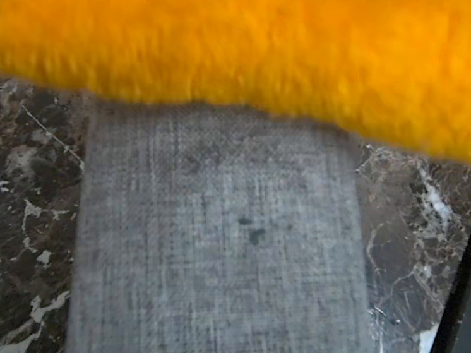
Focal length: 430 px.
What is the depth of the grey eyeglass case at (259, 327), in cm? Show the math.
Real span ≈ 5.5 cm
Edges: (69, 318), (370, 333)
Span in the image = √((370 - 69)² + (333 - 318)²) = 301 px
Distance = focal length · real span / span in the image = 430 · 5.5 / 301 = 7.9 cm
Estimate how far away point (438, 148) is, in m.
0.078
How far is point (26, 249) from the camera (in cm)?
17.2
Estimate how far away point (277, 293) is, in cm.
7.8
